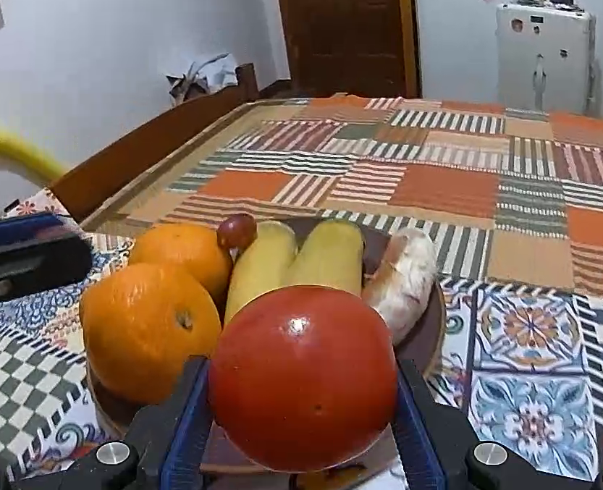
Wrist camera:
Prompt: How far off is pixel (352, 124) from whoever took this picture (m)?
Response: 1.11 m

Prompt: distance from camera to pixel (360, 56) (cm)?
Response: 259 cm

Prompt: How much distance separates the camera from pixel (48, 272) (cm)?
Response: 14 cm

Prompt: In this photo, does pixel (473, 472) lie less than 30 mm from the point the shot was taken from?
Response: no

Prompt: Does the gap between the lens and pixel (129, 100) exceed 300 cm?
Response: no

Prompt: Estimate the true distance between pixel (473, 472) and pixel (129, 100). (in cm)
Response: 193 cm

